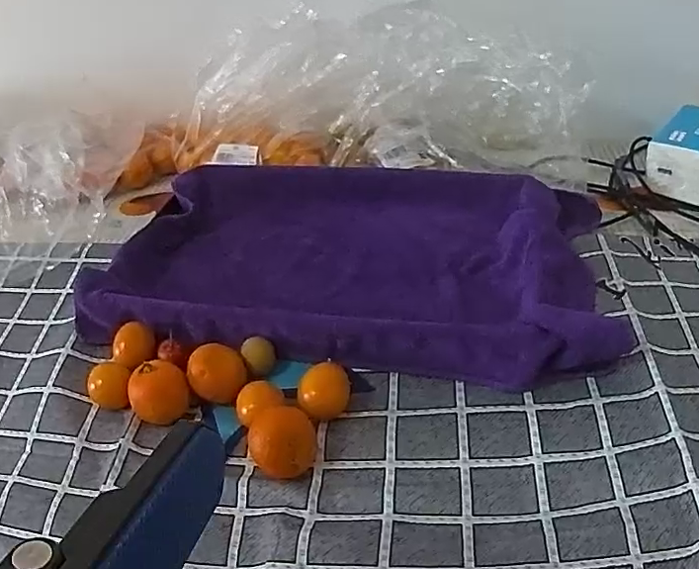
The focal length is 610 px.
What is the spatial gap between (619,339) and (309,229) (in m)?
0.29

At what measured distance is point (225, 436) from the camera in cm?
37.2

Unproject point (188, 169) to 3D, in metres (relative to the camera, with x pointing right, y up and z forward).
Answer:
(-0.163, 0.110, 0.585)

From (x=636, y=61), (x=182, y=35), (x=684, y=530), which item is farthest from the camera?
(x=182, y=35)

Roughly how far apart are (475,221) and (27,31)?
0.62m

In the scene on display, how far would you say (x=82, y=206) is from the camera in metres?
0.57

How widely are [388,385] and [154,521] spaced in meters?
0.31

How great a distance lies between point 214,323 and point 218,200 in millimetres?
197

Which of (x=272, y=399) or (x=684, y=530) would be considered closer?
(x=684, y=530)

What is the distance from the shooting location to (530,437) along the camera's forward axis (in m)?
0.34

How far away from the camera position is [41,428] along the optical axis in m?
0.38

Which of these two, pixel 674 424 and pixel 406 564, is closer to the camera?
pixel 406 564

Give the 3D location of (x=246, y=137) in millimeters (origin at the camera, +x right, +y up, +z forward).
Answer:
(-114, 155, 637)

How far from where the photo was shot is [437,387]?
0.39 meters

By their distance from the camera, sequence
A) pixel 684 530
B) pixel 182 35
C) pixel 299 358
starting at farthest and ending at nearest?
pixel 182 35 > pixel 299 358 > pixel 684 530

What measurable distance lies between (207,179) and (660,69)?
51.8 centimetres

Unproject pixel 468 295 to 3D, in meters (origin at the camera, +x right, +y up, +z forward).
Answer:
(0.087, -0.008, 0.445)

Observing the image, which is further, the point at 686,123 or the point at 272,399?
the point at 686,123

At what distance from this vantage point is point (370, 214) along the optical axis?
1.807 feet

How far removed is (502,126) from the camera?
60.1 centimetres

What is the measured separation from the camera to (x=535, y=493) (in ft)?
1.03

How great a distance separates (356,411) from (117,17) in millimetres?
564

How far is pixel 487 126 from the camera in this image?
603 millimetres
